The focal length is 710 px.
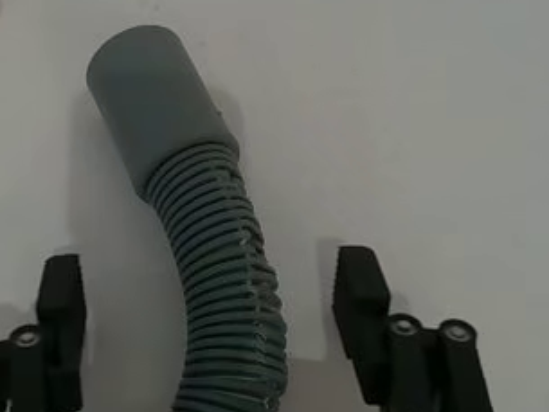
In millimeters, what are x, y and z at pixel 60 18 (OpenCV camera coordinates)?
(-62, -54, 199)

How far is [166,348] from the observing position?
0.165 m

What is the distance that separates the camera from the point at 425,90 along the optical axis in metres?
0.199

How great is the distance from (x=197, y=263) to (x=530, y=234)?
0.085 metres

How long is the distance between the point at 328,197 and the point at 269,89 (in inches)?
1.39

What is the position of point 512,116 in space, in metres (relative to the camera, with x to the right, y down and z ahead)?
(0.063, -0.024, 0.199)

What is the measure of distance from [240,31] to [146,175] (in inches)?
2.31

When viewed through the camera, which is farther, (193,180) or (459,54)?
(459,54)

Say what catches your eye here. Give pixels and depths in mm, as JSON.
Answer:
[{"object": "plain hollow cuff", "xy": [146, 98], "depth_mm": 166}]

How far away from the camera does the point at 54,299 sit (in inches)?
6.06

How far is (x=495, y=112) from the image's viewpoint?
0.652 ft

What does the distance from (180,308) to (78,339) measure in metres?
0.026

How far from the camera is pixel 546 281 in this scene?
0.181 metres

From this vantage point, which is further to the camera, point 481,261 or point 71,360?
point 481,261

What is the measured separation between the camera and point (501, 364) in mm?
171

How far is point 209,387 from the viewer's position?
153mm

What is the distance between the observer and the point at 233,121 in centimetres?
19.0
